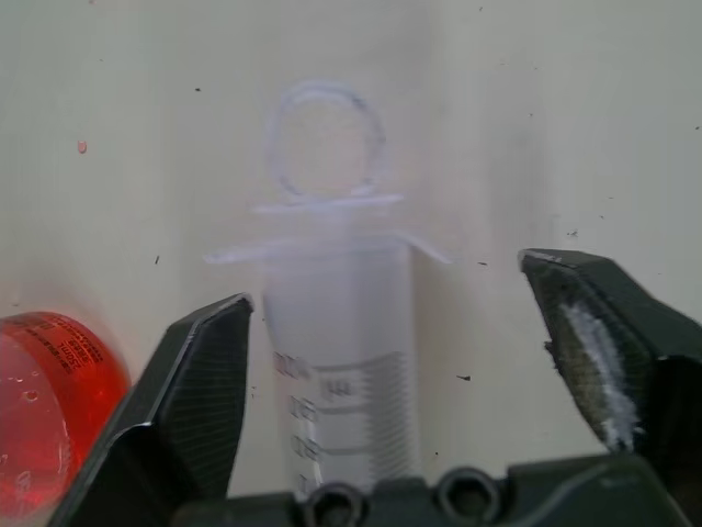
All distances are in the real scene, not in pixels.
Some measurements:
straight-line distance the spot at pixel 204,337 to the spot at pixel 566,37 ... 4.4 inches.
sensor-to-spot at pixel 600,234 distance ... 4.5 inches.
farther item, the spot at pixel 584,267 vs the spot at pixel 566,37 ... The spot at pixel 566,37.
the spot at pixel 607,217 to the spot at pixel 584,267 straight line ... 1.8 inches.
